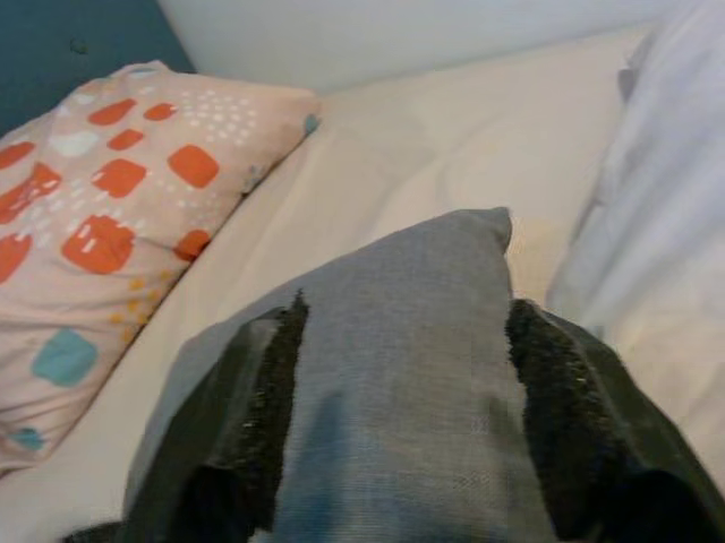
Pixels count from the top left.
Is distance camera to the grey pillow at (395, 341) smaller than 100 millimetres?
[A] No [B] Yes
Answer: A
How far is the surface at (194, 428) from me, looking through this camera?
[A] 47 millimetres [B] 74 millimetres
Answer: B
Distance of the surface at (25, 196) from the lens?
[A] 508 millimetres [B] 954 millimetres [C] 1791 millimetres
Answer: A
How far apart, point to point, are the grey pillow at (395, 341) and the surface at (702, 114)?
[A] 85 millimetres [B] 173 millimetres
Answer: B
